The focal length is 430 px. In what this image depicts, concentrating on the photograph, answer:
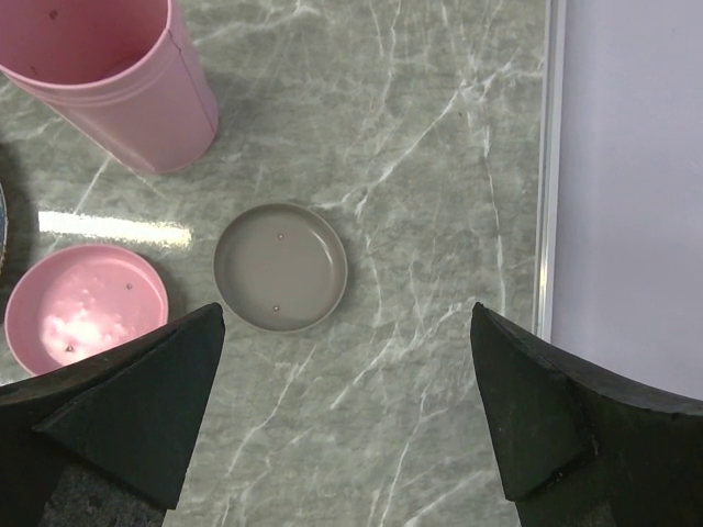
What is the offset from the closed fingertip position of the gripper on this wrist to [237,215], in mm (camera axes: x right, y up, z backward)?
(-95, 56, -206)

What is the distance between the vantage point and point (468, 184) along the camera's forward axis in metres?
0.42

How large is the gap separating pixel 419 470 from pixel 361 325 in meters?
0.14

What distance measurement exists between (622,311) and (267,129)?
35.7 cm

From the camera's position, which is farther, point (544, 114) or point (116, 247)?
point (544, 114)

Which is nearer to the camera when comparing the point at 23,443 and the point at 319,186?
the point at 23,443

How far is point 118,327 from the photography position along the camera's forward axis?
13.86 inches

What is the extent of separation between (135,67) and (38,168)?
20.2cm

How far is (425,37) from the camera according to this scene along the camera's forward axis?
426 mm

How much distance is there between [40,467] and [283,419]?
1.081 ft

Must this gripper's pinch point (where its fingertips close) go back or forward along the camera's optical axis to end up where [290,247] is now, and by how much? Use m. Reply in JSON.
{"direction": "forward", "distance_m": 0.233}

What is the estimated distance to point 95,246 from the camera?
1.128ft

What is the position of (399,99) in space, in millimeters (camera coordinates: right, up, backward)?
(39, 156, -417)

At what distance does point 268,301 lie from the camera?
37.1 centimetres

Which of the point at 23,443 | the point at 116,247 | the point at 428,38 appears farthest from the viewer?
the point at 428,38

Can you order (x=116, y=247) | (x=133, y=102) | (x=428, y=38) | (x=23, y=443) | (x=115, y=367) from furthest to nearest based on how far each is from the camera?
(x=428, y=38) > (x=116, y=247) > (x=133, y=102) > (x=115, y=367) > (x=23, y=443)

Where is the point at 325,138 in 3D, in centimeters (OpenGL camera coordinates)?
(-3.1, 11.4, -40.2)

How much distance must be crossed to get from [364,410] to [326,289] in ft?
0.38

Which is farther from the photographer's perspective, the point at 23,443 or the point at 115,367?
the point at 115,367

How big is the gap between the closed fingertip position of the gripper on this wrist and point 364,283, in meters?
0.25

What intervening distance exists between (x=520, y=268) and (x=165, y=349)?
379 mm

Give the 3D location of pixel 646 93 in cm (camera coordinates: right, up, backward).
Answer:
(25.0, 14.6, -37.2)

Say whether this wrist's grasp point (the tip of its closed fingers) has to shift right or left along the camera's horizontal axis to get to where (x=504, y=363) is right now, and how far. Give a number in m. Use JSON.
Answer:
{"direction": "right", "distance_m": 0.043}

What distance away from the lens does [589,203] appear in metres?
0.42

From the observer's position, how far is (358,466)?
0.39 metres

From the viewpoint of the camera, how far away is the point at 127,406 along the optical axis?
0.09m

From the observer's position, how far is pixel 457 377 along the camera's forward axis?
0.41 m
